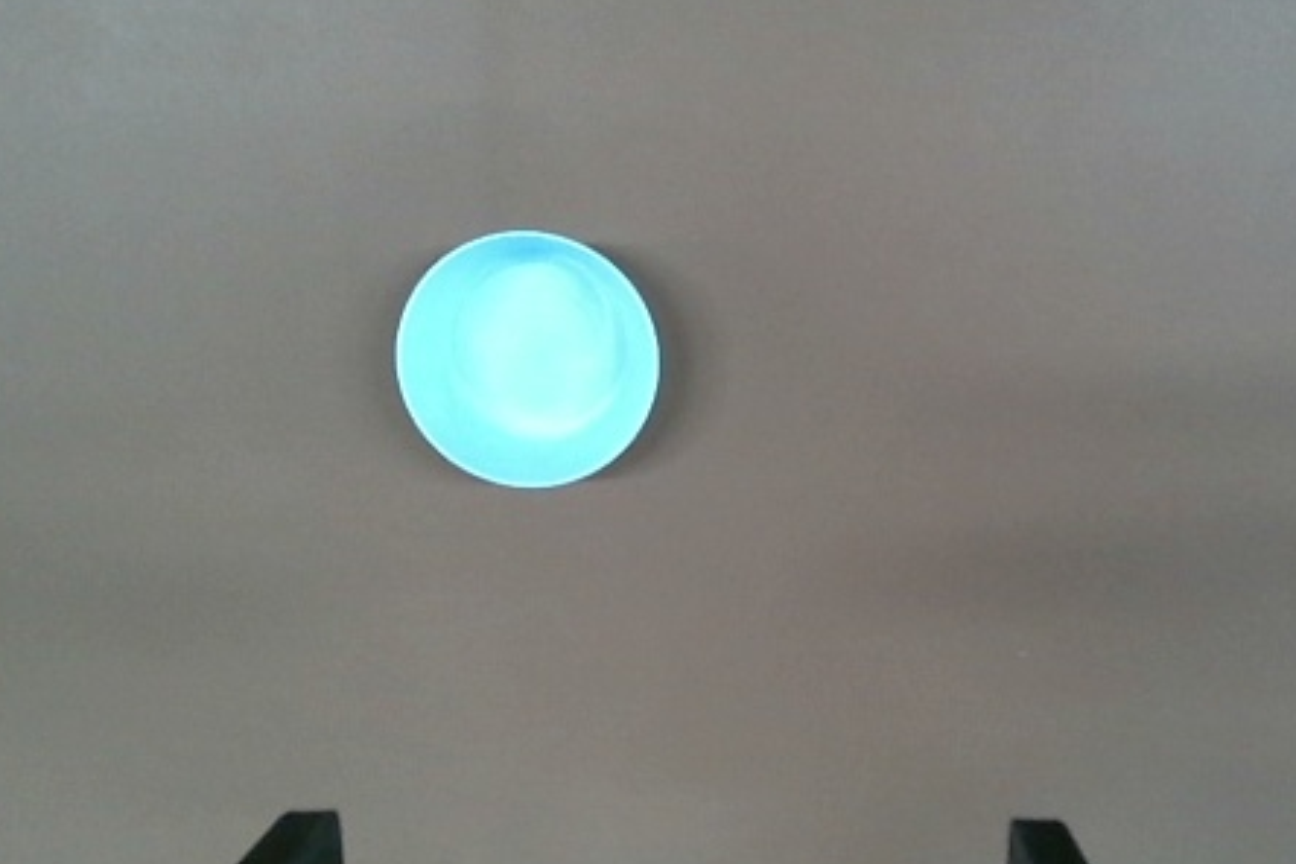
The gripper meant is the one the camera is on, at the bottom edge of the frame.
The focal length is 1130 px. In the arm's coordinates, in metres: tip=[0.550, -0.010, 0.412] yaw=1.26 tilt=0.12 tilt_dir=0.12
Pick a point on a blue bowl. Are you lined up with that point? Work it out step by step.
Blue bowl: at (529, 357)
Going straight down, the gripper lands at: (690, 371)
Gap right in the picture ≈ -0.079 m
Gap up in the picture ≈ 0.009 m
Picture right, in the arm's axes = (cos(yaw), sin(yaw)) = (cos(1.26), sin(1.26)) = (0.306, 0.952)
Picture up, in the arm's axes = (-sin(yaw), cos(yaw)) = (-0.952, 0.306)
Move = gap right * picture right + gap up * picture up = -0.079 * (0.306, 0.952) + 0.009 * (-0.952, 0.306) = (-0.033, -0.072) m
New position = tip + move = (0.550, -0.010) + (-0.033, -0.072) = (0.517, -0.082) m
Distance to move = sqrt((-0.033)^2 + (-0.072)^2) = 0.079 m
Lined up (within 0.02 m)? 0.079 >= 0.02, so no
